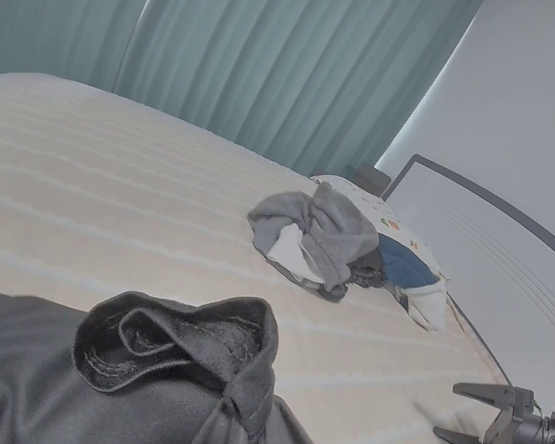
Quick one: the point at (247, 218) or the point at (154, 52), which is farther out from the camera? Reply in plain English.
My answer is the point at (154, 52).

Which is further into the scene, the point at (394, 191) or the point at (438, 330)? Reply in plain English.
That's the point at (394, 191).

Check: the point at (418, 216) nearer than 2 m to camera?
yes

In terms of depth, which comes first from the camera: the point at (435, 406) or the point at (349, 401)? Reply in plain English.
It looks like the point at (349, 401) is nearer.

Estimate how far the point at (438, 330) lies from the point at (154, 52) in the physical scene. Measure in meters. No need to be exact. Reply in plain English.
Looks like 1.76 m.

Can you measure the point at (418, 216) to the point at (247, 218), in meters? No need to be exact. Reply in plain English.
Around 1.02 m, point to point.

how far apart the point at (435, 406) and the point at (349, 401)
Measure in meters. No need to be exact. Reply in plain English.
Roughly 0.21 m.

